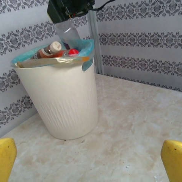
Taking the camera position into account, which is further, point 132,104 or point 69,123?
point 132,104

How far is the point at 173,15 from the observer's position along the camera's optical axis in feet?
1.99

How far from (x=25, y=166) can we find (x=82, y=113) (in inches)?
10.02

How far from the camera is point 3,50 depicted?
564 millimetres

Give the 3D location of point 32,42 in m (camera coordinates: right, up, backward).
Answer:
(-0.256, 0.211, -0.645)

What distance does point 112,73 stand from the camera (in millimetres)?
979

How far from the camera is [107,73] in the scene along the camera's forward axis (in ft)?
3.30

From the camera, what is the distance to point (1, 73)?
22.71 inches

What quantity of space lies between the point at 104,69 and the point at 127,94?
336mm

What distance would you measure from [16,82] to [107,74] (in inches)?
22.80

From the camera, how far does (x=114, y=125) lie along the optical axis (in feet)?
1.86

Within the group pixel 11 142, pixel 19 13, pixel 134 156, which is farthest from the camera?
pixel 19 13

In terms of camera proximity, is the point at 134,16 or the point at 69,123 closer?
the point at 69,123

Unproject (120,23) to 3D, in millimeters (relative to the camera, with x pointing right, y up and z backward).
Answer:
(151, 347, -772)

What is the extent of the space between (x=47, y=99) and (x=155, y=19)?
57.8cm

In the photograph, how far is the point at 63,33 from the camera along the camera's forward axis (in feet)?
1.44

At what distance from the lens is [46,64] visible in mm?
364
